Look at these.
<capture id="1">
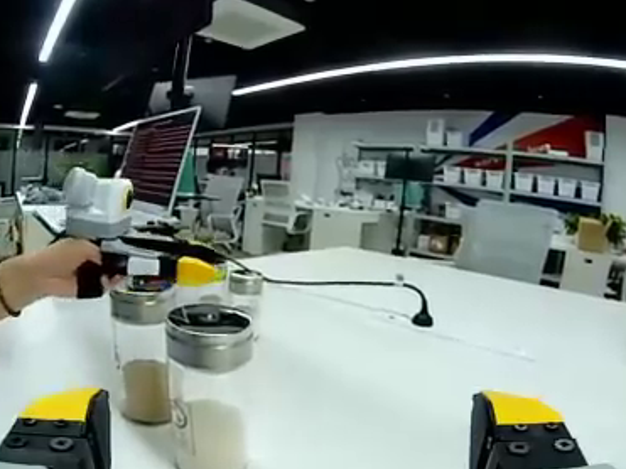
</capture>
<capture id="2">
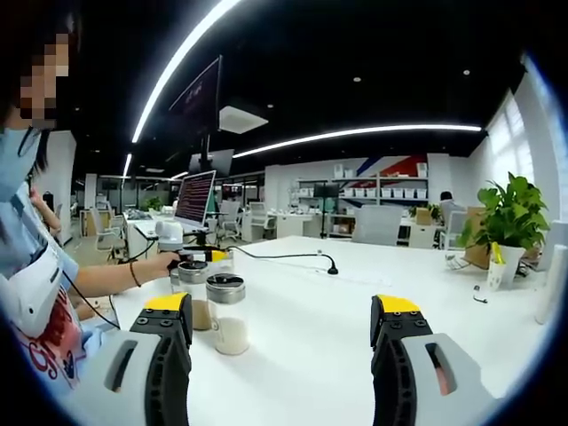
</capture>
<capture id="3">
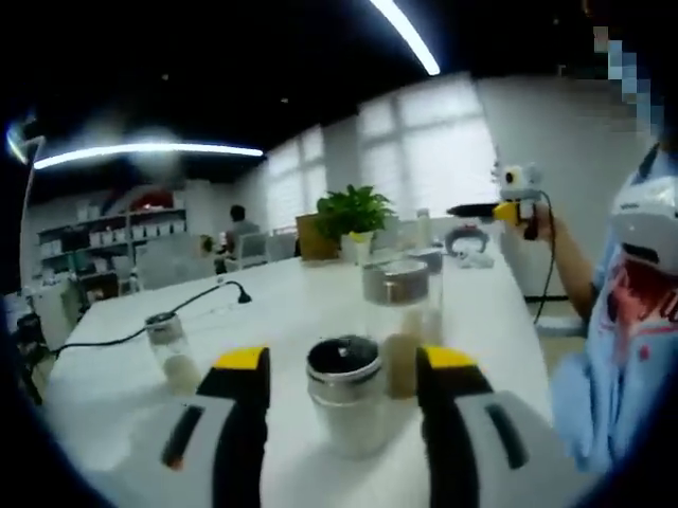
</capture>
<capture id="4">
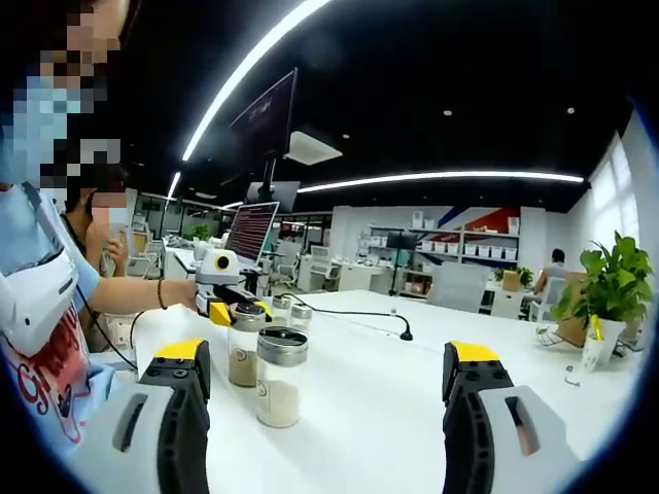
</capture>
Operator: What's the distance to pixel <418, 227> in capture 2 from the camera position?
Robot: It's roughly 2263 mm from the lens.
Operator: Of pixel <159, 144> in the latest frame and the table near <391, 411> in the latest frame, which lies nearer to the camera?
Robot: The closer one is the table near <391, 411> in the latest frame.
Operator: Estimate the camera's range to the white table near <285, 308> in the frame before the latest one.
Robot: Its depth is about 471 mm.
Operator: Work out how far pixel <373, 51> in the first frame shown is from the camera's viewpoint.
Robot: That's 3874 mm.
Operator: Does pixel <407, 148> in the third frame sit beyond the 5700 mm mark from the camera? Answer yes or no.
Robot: No.
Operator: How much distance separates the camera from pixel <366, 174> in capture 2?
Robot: About 4983 mm from the camera.
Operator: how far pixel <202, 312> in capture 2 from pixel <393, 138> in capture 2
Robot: Roughly 5291 mm in a straight line.
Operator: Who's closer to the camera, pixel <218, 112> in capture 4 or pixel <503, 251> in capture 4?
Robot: Pixel <218, 112> in capture 4 is the nearer one.
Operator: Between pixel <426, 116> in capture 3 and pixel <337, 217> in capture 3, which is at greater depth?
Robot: Pixel <426, 116> in capture 3, I'd say.
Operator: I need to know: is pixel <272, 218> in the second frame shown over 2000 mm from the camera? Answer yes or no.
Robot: Yes.
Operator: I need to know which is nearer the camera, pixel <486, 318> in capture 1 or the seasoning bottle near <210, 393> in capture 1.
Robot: The seasoning bottle near <210, 393> in capture 1 is closer to the camera.
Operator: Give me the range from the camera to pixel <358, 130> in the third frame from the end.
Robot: 3277 mm.
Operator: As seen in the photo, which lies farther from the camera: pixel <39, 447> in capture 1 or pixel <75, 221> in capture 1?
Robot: Pixel <75, 221> in capture 1, it's more distant.
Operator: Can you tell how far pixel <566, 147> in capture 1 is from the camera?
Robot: Approximately 3969 mm.
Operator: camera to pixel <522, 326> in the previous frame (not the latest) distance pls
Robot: Depth: 233 mm.
